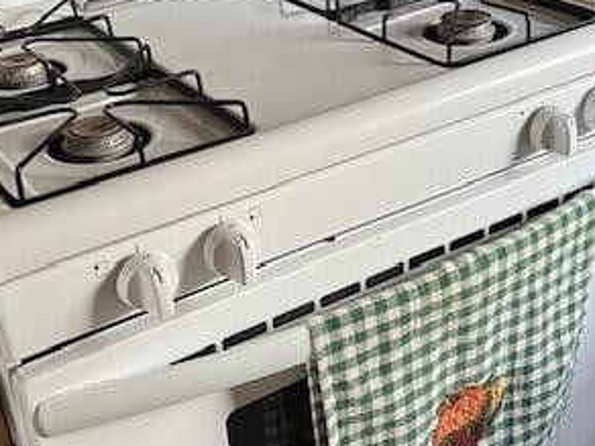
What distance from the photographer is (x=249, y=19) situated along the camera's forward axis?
1.11 metres

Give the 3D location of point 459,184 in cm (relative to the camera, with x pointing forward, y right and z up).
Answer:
(94, 15, 4)

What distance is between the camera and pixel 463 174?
93 centimetres

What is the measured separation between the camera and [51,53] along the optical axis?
1068 mm

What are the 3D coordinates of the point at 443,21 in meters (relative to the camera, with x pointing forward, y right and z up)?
(1.03, 0.15, 0.20)

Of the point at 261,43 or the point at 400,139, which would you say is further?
the point at 261,43

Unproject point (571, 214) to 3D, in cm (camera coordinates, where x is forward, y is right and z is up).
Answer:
(98, 26, 1)

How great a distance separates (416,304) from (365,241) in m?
0.07

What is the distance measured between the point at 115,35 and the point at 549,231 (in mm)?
486

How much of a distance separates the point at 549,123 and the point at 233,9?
0.39 meters

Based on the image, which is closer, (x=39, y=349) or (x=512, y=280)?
(x=39, y=349)

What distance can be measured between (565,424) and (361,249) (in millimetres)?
432

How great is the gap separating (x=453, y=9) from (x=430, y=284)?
0.33 m

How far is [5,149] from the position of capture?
2.82 ft

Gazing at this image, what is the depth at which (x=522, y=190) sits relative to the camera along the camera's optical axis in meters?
0.97

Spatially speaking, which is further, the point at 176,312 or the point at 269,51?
the point at 269,51

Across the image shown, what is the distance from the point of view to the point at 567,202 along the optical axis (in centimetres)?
100

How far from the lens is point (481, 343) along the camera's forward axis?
97cm

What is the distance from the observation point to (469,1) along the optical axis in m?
1.12

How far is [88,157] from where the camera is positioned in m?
0.83

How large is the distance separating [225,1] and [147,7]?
88 millimetres
